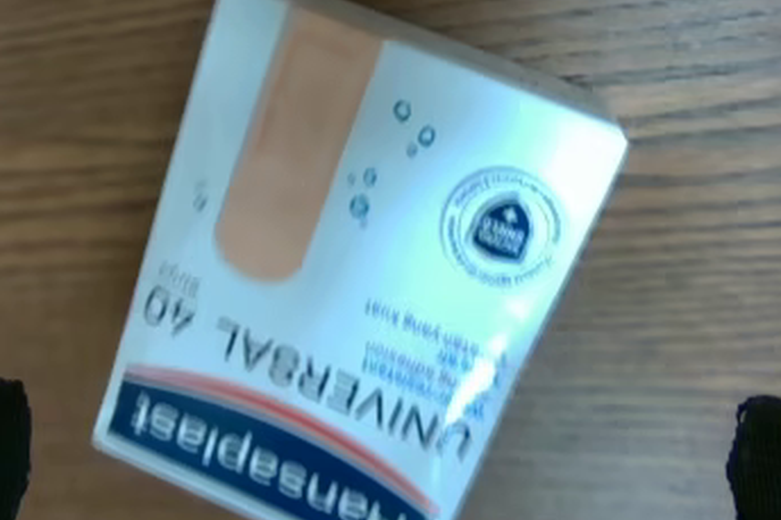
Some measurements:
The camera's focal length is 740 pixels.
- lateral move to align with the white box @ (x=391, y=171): right: 3 millimeters
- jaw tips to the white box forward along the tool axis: 54 millimeters
